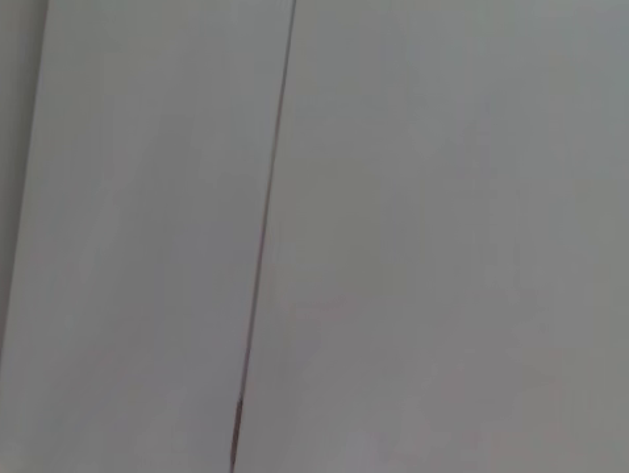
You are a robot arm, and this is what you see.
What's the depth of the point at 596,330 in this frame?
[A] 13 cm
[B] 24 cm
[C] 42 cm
C
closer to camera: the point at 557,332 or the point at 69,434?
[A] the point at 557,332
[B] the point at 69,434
A
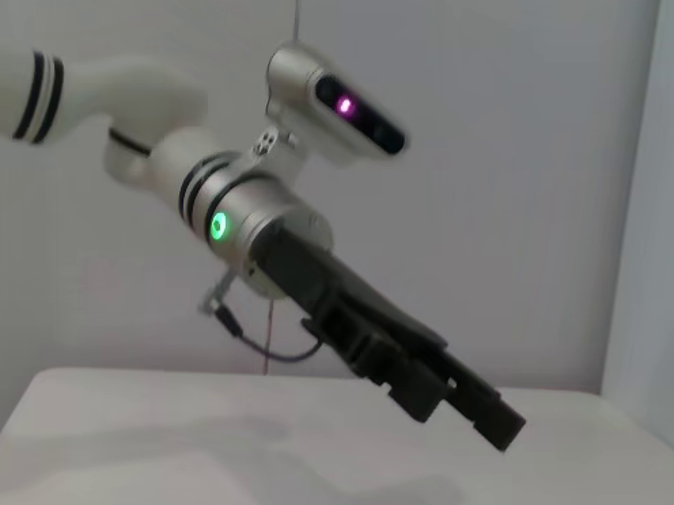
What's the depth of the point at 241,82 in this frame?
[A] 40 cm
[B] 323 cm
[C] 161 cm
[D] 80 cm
D
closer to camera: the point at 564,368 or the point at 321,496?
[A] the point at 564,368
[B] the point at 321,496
B
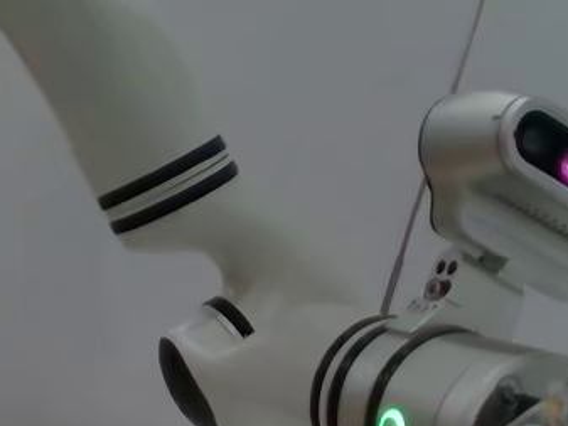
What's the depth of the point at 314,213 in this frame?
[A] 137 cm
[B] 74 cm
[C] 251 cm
B
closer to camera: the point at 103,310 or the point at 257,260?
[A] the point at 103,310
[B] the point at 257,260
B
